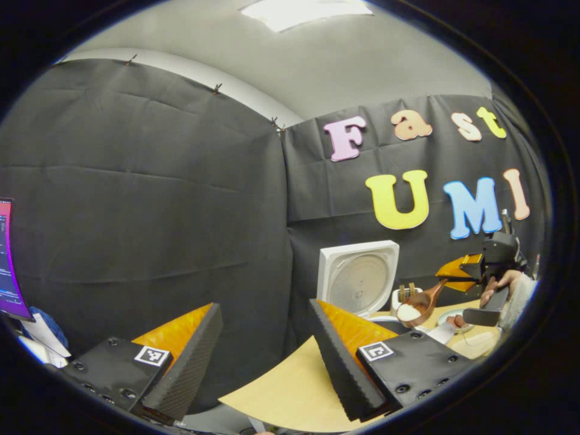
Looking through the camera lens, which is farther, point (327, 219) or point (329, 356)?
point (327, 219)

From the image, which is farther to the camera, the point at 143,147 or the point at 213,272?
the point at 213,272

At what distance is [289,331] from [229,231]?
0.92 metres

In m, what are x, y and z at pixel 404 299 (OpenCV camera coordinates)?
(0.470, 0.360, 0.603)

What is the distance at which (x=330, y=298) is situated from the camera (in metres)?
0.46

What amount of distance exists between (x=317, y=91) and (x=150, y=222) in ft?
10.22

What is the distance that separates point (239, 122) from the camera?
1042 millimetres

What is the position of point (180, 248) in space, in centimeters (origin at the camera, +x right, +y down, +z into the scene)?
(-40.8, 13.2, 63.0)

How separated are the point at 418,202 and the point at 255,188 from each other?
91.0cm

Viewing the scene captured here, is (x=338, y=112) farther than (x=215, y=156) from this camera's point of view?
Yes

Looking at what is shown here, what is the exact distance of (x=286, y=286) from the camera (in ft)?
3.82

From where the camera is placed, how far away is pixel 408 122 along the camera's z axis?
88.7cm

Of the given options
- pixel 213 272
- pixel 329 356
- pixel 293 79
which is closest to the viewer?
pixel 329 356

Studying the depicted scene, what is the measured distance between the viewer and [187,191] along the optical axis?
68.8 centimetres

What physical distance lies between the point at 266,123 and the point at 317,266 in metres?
1.22

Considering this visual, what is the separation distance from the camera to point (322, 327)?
107mm

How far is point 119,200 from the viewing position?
43.2 cm

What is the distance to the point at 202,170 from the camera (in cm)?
76.1

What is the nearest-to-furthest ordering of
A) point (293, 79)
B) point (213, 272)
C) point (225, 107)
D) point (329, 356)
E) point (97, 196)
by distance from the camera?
point (329, 356), point (97, 196), point (213, 272), point (225, 107), point (293, 79)

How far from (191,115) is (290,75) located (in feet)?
7.75

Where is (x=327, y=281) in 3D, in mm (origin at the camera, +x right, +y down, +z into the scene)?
(98, 182, 456)

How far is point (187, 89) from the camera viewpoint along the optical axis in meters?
0.69

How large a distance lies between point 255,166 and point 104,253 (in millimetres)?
950
